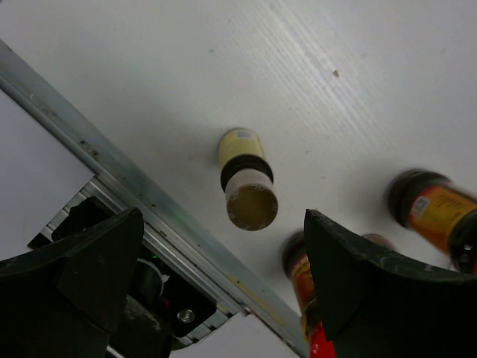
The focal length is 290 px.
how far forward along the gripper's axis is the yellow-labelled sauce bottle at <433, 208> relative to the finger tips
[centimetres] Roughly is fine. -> 6 cm
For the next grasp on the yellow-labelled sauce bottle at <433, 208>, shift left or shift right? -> right
